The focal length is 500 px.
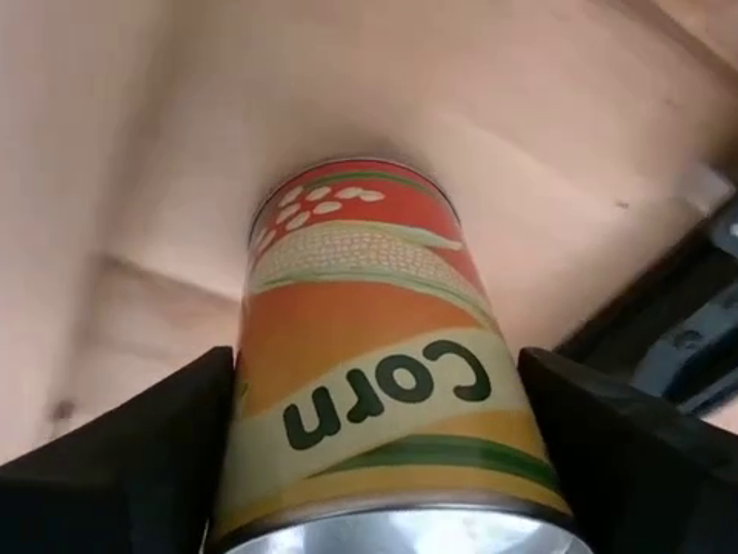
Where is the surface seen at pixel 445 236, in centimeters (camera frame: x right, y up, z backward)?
(1.8, 1.0, -12.1)

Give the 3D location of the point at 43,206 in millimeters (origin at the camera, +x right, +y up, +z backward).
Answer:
(-98, 21, -144)

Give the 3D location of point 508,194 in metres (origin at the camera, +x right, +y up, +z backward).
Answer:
(0.043, 0.026, -0.158)

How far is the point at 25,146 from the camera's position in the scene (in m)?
0.132

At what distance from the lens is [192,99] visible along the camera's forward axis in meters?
0.129

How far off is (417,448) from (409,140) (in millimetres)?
96

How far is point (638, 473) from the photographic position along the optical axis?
0.072 meters

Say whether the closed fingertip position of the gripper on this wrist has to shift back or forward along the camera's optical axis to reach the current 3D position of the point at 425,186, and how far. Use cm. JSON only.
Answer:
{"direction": "forward", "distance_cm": 2.9}

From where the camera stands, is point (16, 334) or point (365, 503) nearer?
point (365, 503)

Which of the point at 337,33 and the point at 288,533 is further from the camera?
the point at 337,33

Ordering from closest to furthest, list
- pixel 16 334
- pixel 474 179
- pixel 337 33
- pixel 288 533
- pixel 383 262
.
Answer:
pixel 288 533, pixel 383 262, pixel 337 33, pixel 474 179, pixel 16 334

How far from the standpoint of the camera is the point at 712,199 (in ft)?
0.543

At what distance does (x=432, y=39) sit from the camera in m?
0.126

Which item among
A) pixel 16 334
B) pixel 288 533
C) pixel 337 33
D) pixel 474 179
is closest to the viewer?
pixel 288 533

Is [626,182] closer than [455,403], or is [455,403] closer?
[455,403]

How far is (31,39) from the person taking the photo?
0.115 meters

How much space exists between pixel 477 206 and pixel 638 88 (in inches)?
2.09

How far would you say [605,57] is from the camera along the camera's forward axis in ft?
0.440

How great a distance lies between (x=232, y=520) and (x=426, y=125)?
0.111 meters

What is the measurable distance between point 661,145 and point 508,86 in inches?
2.08

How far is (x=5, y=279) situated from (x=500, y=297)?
17.3 cm

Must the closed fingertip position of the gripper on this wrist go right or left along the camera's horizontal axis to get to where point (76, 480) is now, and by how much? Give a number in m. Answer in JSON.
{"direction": "left", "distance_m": 0.035}

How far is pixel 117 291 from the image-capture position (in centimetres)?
16.7

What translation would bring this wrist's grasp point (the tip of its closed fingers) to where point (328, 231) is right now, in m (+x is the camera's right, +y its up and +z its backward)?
(-0.013, 0.029, -0.001)

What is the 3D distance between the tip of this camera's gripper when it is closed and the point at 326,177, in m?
0.054

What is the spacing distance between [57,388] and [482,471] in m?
0.192

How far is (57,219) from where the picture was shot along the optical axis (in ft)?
0.482
